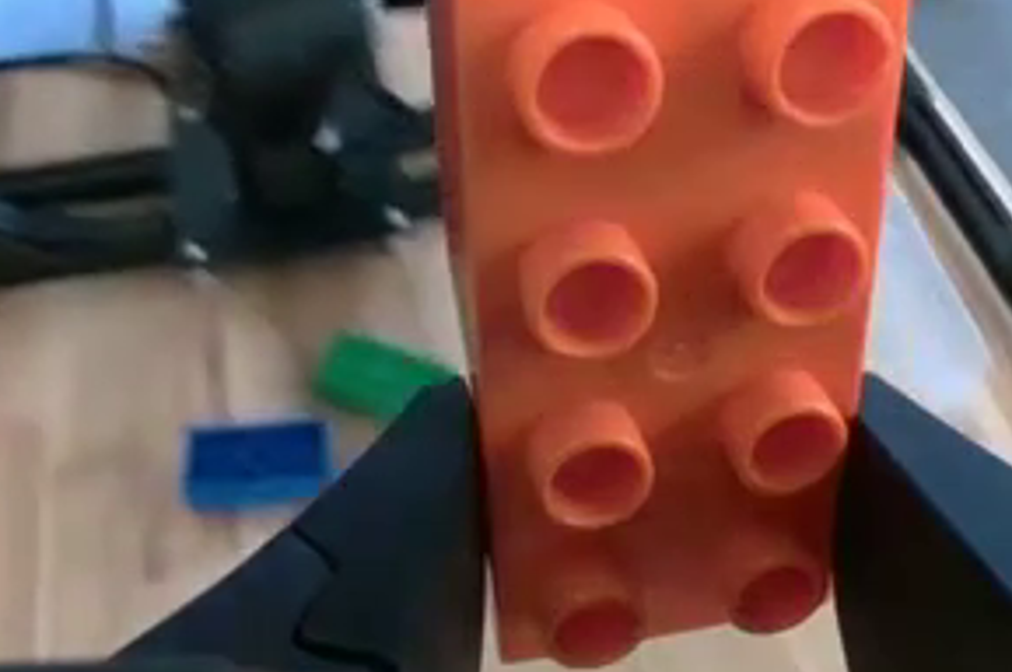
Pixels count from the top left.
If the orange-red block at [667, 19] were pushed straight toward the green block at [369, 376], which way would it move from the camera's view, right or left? Left.
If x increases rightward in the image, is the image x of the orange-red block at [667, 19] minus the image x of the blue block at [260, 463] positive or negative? Positive.
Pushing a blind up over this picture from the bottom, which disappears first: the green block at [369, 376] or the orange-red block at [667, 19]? The green block.
